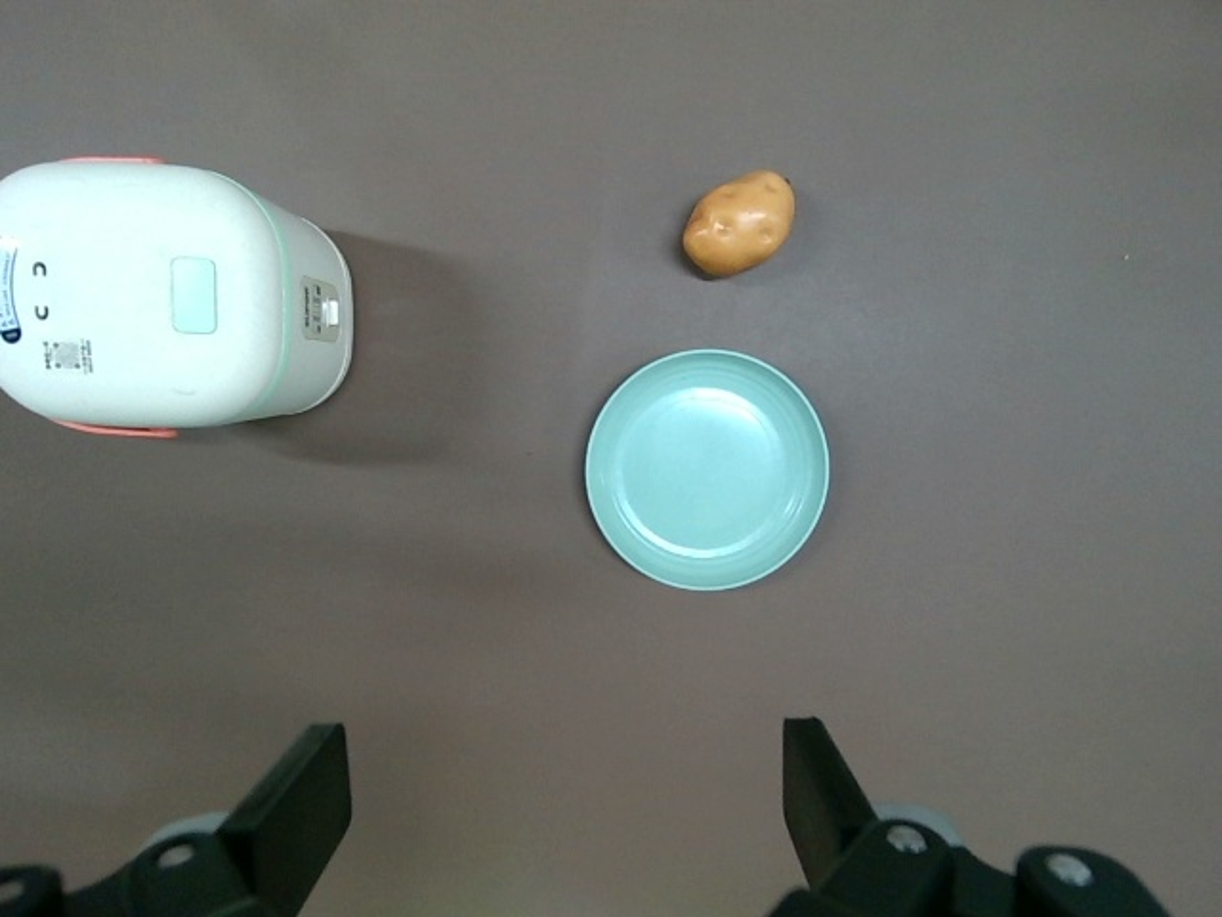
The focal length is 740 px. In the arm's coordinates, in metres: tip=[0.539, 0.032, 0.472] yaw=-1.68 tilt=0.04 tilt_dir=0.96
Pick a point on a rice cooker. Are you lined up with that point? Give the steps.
Rice cooker: at (165, 291)
Spot straight below the gripper: (632, 463)
Gap right in the image ≈ -0.272 m
Gap up in the image ≈ 0.130 m
Image right, in the arm's axes = (cos(yaw), sin(yaw)) = (cos(-1.68), sin(-1.68)) = (-0.109, -0.994)
Image up, in the arm's axes = (-sin(yaw), cos(yaw)) = (0.994, -0.109)
Move = gap right × image right + gap up × image up = -0.272 × (-0.109, -0.994) + 0.130 × (0.994, -0.109) = (0.159, 0.256) m
New position = tip + move = (0.539, 0.032) + (0.159, 0.256) = (0.698, 0.288) m
Length of the move = √(0.159² + 0.256²) = 0.301 m
Lined up (within 0.02 m)? 0.301 ≥ 0.02, so no
